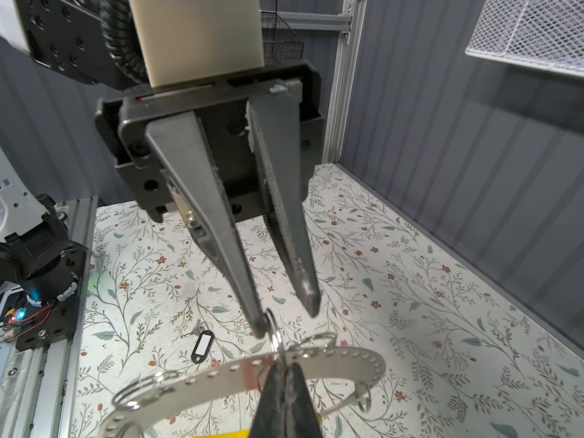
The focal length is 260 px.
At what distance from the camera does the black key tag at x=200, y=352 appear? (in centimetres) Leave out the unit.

39.6

